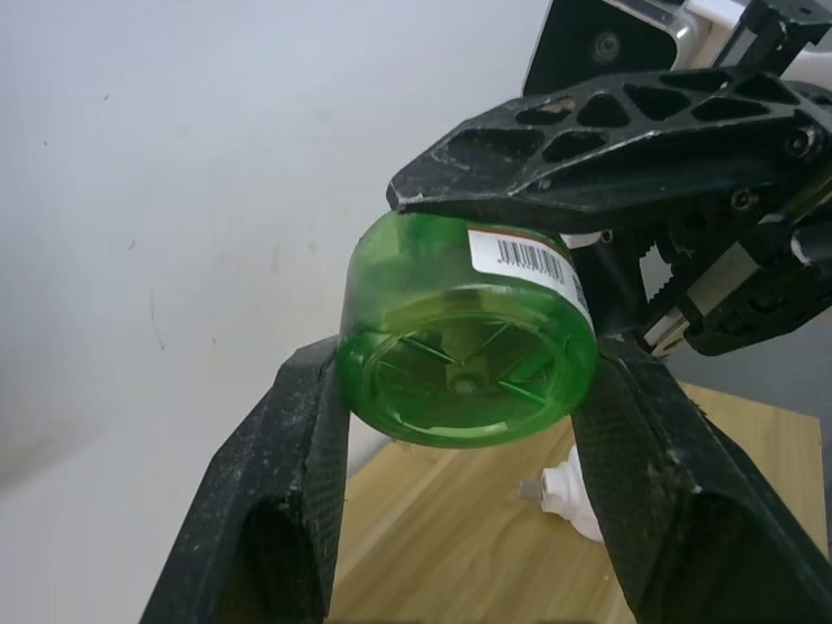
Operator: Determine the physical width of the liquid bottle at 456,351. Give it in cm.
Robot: About 4.1 centimetres
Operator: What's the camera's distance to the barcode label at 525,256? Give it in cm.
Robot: About 8.1 centimetres
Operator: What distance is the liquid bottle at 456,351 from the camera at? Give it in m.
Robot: About 0.082 metres
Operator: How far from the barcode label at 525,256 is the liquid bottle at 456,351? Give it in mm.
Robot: About 19 millimetres
